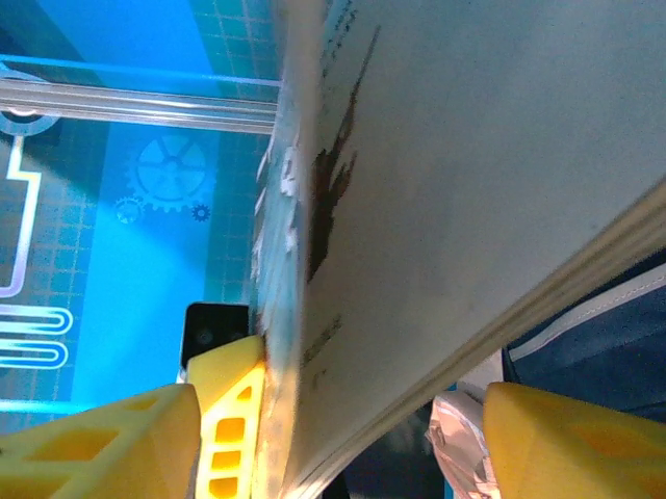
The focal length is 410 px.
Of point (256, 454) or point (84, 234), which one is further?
point (84, 234)

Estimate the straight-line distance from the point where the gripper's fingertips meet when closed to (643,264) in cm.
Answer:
19.8

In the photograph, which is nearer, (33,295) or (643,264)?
(643,264)

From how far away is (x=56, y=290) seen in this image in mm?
657

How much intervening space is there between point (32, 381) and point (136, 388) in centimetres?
16.2

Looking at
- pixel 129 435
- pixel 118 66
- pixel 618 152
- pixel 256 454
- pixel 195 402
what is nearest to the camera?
pixel 618 152

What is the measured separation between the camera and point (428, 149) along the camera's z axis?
0.068 m

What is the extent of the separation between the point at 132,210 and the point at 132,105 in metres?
0.179

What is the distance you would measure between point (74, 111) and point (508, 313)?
825 millimetres

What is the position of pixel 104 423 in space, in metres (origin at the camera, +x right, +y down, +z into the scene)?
(-0.041, 0.030, 0.072)

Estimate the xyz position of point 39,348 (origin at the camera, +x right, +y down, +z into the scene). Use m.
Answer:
(-0.471, 0.152, 0.642)

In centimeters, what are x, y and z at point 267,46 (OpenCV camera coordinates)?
(-9.0, -28.0, 54.7)

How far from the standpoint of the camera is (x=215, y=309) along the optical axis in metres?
0.238

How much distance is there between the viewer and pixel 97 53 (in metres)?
0.593

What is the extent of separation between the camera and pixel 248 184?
69.8cm

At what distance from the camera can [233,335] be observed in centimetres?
23.6

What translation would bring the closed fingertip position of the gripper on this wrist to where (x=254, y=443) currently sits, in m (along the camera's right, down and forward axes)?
(-0.030, 0.032, 0.049)

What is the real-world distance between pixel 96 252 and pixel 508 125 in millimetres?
744

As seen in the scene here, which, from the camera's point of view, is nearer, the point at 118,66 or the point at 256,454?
the point at 256,454

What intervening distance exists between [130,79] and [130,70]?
1.13 inches

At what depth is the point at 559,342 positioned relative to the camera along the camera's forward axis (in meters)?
0.276

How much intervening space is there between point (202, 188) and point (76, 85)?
0.269 metres

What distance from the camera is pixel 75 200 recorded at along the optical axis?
2.227 feet

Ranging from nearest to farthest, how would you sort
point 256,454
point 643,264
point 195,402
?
point 195,402 < point 256,454 < point 643,264

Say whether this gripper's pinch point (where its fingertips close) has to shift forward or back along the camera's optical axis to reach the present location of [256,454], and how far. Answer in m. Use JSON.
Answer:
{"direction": "forward", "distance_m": 0.052}

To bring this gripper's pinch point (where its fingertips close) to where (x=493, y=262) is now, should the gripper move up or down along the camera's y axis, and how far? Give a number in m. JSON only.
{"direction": "up", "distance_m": 0.033}

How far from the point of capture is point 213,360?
5.84 inches
